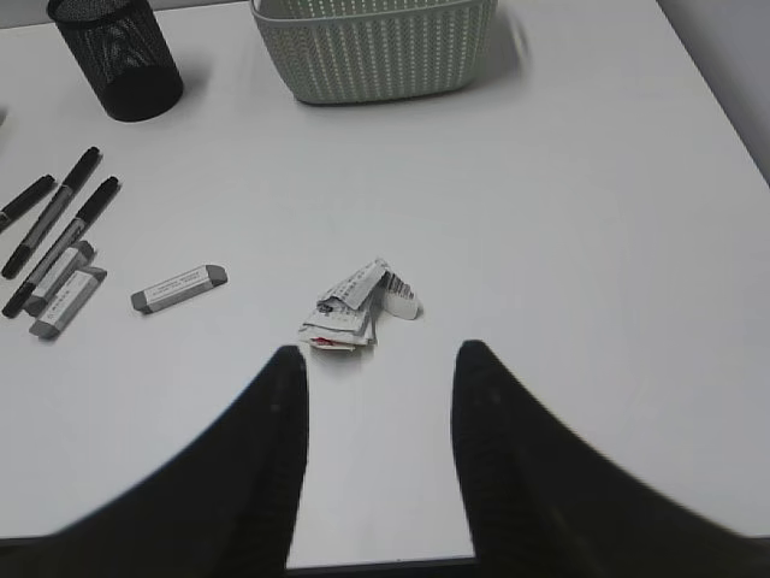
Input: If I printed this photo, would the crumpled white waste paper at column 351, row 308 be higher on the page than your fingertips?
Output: Yes.
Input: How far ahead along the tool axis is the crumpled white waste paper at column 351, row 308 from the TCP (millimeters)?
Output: Close to 213 mm.
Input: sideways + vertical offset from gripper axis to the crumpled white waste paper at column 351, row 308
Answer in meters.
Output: Move the gripper 0.014 m left and 0.097 m down.
